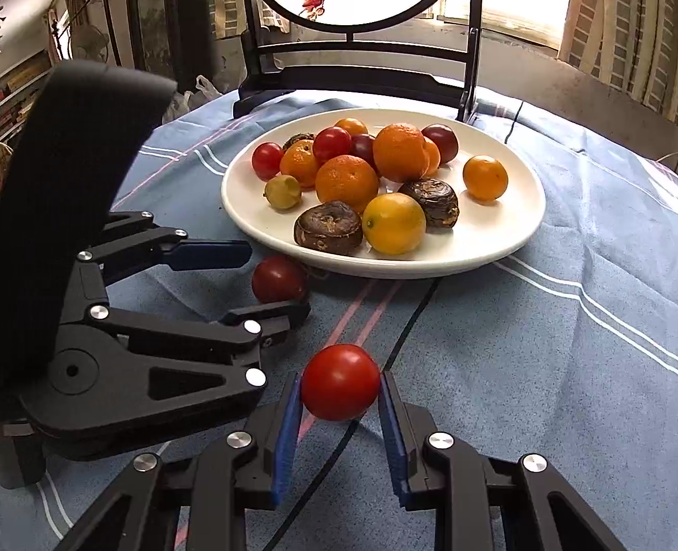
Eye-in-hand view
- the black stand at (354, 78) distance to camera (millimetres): 393
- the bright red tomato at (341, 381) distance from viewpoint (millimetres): 104
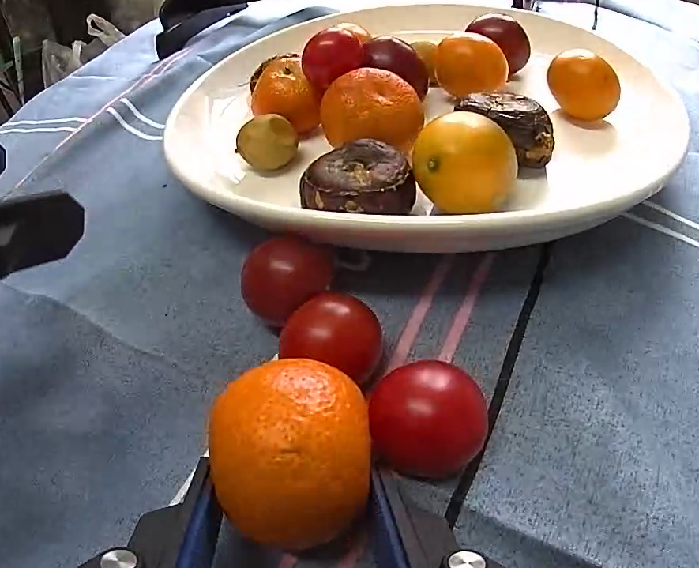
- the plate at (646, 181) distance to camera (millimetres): 137
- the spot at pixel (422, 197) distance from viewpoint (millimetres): 182
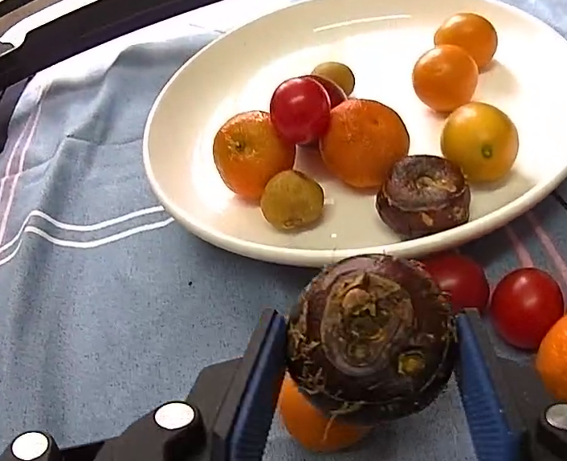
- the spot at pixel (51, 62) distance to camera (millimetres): 414
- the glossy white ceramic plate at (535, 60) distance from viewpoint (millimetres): 261
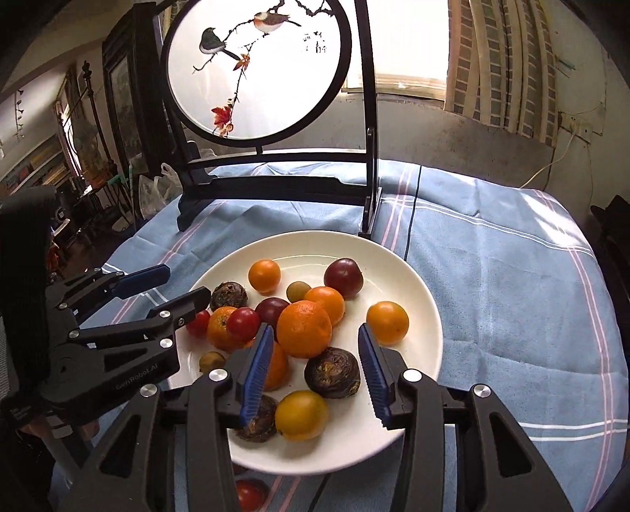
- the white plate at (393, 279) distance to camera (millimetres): 240
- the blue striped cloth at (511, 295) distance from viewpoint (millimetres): 223
